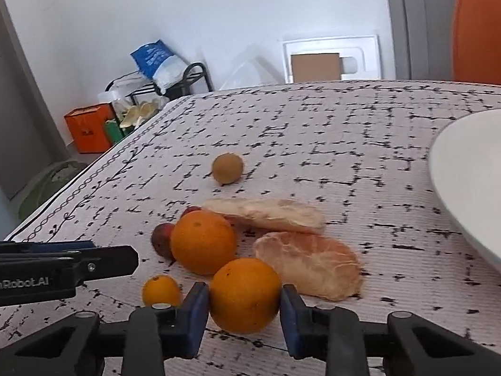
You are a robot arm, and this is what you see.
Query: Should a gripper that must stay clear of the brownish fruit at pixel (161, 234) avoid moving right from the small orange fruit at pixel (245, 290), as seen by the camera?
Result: no
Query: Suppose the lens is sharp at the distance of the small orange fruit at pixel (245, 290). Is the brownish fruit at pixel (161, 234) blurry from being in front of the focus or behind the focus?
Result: behind the focus
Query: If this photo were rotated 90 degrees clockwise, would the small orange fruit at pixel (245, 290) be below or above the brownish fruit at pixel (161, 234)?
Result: below
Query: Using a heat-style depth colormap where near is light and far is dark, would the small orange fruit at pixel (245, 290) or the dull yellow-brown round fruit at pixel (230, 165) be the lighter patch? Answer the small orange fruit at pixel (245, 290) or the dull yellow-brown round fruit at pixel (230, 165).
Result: the small orange fruit
